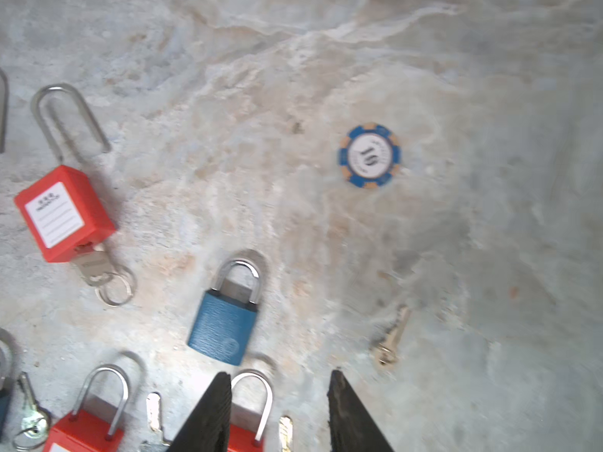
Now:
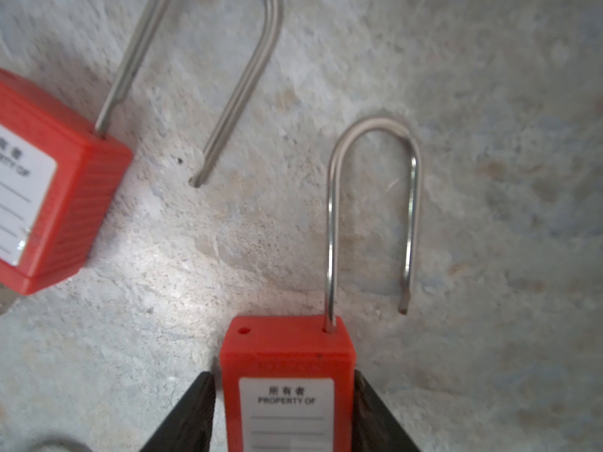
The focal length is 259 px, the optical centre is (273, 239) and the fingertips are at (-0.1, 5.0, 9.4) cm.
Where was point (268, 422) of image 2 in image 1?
[46, 218]
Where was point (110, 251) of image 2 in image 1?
out of view
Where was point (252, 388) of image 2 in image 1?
[32, 206]
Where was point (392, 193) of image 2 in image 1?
[77, 112]
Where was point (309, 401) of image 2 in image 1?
[57, 197]
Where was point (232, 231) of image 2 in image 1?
[23, 165]
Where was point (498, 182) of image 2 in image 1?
[114, 84]
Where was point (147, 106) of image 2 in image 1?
out of view
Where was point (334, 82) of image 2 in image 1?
[35, 87]
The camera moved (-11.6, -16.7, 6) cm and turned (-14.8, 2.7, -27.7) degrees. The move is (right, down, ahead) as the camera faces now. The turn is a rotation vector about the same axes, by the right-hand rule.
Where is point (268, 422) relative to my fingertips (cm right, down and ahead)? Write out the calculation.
Match in image 1: (46, 218)
Lens distortion: small
With the camera's turn undone = (46, 218) rotated by (14.8, -2.7, 27.7) degrees = (54, 20)
Disparity in y = 20 - 422 = -402 px
Pixels from centre = 20 - 239 = -219 px
Depth = (focal length * move down - pixels from centre * move ahead) / disparity = (259 * (-16.7) - (-219) * 6) / (-402) = (-4325.3 - (-1314)) / (-402) = -3011.3 / (-402) = 7.5 cm
Right of the camera: about -0.1 cm
Down from the camera: about 5.0 cm
Offset = (right, down, depth) - fingertips = (-0.1, 5.0, 7.5) - (-0.1, 5.0, 9.4) = (0.0, 0.0, -1.9) cm
Between the fingers? yes
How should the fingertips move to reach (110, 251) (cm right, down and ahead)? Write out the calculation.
Match in image 1: out of view, so can't triangulate
Depth by eye: about 8.9 cm
Right of the camera = (x - centre x) * depth / focal length = (110 - 273) * 8.9 / 259 = -5.6 cm
Down from the camera = (y - centre y) * depth / focal length = (251 - 239) * 8.9 / 259 = 0.4 cm
Offset = (right, down, depth) - fingertips = (-5.6, 0.4, 8.9) - (-0.1, 5.0, 9.4) = (-5.5, -4.6, -0.5) cm
Between the fingers? no
